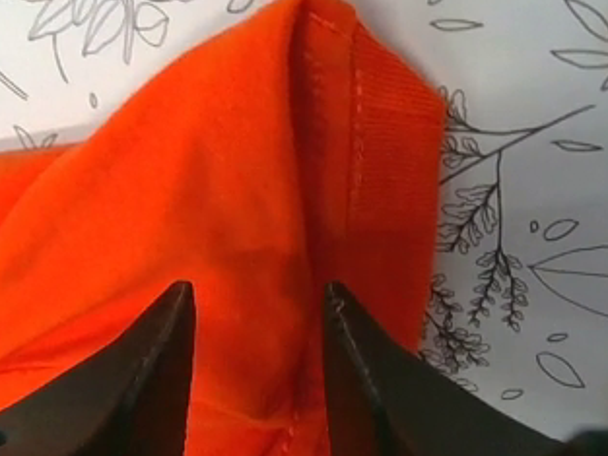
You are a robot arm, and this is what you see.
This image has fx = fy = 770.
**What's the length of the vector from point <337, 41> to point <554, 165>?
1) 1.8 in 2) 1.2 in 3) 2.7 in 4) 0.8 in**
1

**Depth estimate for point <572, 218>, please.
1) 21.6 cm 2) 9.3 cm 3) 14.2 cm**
3

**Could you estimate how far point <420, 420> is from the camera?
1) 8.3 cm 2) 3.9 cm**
1

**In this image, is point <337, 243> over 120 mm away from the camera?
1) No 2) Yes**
2

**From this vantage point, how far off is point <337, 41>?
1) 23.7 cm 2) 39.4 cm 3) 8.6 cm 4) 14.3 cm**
4

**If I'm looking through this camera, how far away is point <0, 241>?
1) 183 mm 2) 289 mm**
1

